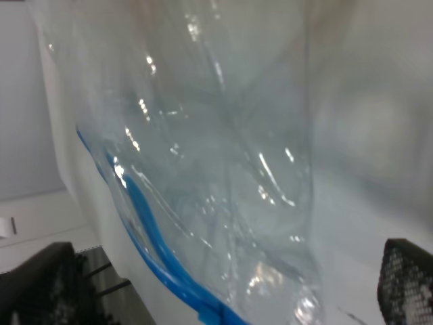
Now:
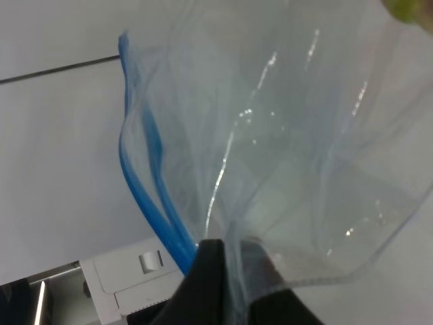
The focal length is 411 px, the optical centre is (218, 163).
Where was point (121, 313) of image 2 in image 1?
out of view
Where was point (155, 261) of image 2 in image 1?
[7, 228]
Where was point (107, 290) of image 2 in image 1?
out of view
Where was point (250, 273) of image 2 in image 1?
on the gripper
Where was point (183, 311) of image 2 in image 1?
on the gripper
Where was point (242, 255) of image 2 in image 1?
on the gripper
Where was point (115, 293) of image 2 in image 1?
out of view
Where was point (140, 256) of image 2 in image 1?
out of view
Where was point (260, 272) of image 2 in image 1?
on the gripper
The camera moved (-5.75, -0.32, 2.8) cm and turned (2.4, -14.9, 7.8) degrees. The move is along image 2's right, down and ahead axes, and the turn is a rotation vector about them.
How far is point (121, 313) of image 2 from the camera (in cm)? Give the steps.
In image 1: out of view, so can't triangulate
Estimated depth ≈ 142.9 cm
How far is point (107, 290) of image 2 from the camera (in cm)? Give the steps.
In image 1: out of view, so can't triangulate
Estimated depth ≈ 138.4 cm
